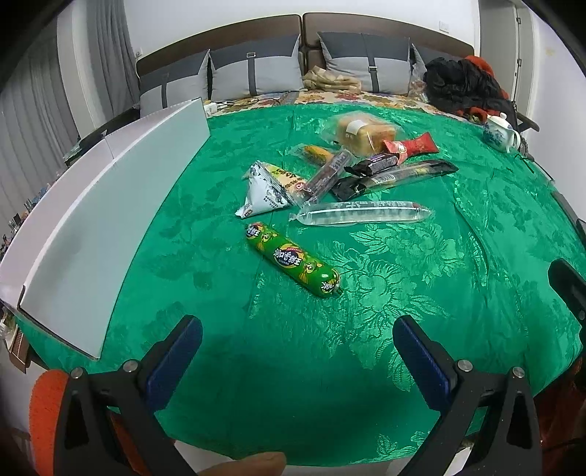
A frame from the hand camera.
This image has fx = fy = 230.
Q1. Depth reading at the spot at pixel column 166, row 281?
A1. around 189 mm

Q2. Estimate the distance from the camera to the spot at pixel column 293, row 199.
A2. around 231 mm

Q3. What's the 3D distance the spot at pixel column 166, row 281 to the spot at pixel column 233, row 318?
A3. around 84 mm

Q4. Which is further into the scene, the spot at pixel column 233, row 318 or the spot at pixel column 311, row 185?
A4. the spot at pixel column 311, row 185

Q5. I'd like to know which is nearer the camera: the spot at pixel column 166, row 221 or the spot at pixel column 218, row 307.
A5. the spot at pixel column 218, row 307

